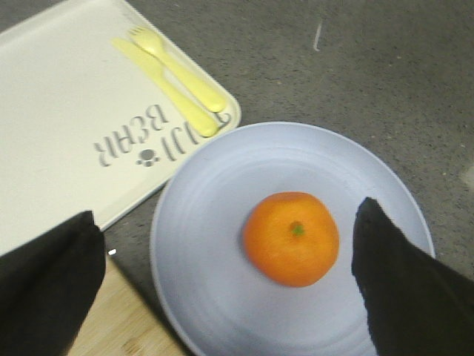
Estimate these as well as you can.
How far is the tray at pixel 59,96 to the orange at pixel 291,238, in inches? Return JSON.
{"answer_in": 11}
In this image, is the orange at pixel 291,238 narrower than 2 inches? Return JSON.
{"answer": false}
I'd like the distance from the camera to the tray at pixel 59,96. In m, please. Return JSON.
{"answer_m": 0.39}
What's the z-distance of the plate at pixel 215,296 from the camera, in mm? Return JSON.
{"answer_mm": 292}
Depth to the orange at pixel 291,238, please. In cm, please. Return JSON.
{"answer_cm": 26}
